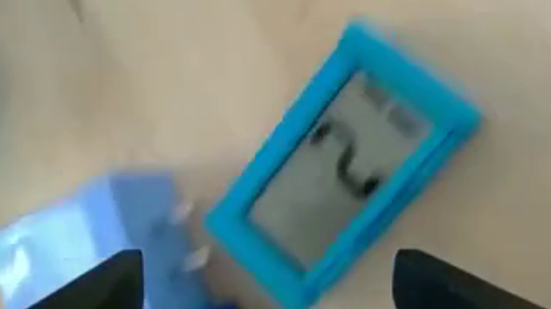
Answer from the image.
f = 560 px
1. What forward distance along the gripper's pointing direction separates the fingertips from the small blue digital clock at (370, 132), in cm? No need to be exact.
Around 3cm forward.
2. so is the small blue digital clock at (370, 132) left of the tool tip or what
No.
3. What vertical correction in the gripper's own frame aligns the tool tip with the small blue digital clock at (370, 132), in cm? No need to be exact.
It's 2cm up in the gripper's frame.
